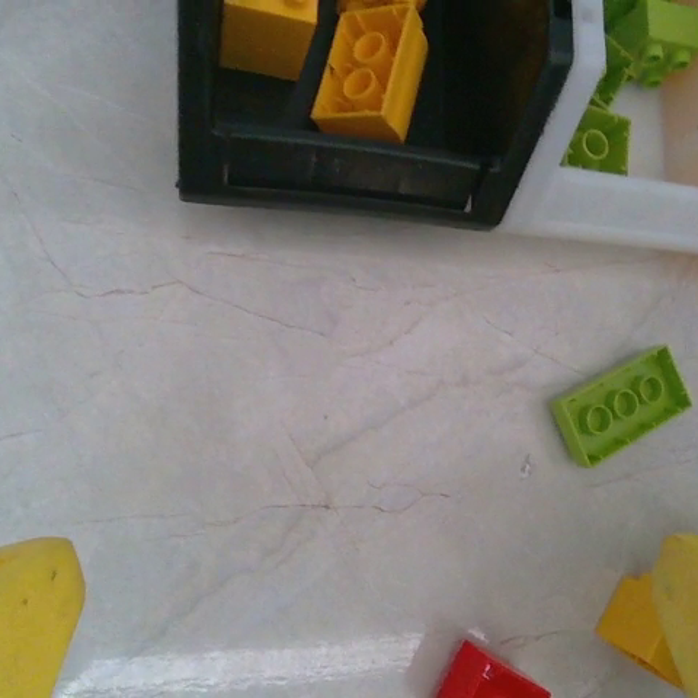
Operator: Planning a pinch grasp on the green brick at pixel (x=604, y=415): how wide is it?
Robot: 1.2 inches
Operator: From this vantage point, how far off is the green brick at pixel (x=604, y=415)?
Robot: 9.9 inches
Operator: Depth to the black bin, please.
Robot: 8.0 inches
